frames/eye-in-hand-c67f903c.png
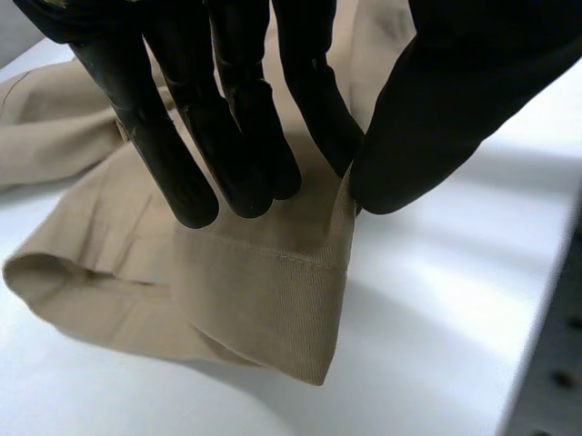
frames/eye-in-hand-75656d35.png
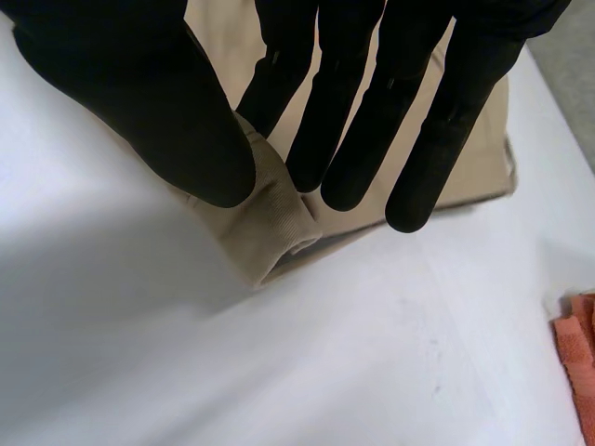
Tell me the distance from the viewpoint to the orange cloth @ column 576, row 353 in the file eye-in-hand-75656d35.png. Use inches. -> 14.4
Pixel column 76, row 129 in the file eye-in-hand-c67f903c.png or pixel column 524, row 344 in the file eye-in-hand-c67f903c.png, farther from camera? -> pixel column 76, row 129 in the file eye-in-hand-c67f903c.png
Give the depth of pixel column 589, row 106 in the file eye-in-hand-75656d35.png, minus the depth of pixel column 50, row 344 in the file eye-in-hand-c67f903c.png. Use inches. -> 14.6
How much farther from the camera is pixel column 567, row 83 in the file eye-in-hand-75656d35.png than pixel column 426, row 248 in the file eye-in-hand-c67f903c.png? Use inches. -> 16.5
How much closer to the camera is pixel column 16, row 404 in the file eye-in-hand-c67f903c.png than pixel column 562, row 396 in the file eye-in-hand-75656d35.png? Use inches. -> 4.7
